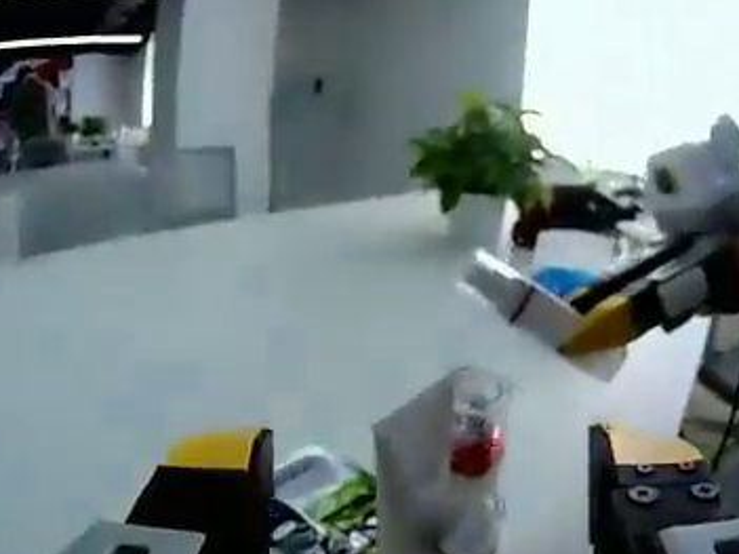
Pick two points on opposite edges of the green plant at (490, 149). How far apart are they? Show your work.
Actual size ≈ 32.4 cm
Opposite edges: (414, 154), (547, 147)
Size in pixels = √((547 - 414)² + (154 - 147)²) = 133 px
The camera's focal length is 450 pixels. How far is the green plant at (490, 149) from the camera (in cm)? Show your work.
Distance = focal length × actual size / size in pixels = 450 × 32.4 / 133 = 109.6 cm
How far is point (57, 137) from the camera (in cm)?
267.3
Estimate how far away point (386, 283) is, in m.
0.81
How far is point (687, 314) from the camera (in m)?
0.23
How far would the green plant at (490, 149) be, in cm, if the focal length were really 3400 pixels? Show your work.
Distance = focal length × actual size / size in pixels = 3400 × 32.4 / 133 = 828.3 cm
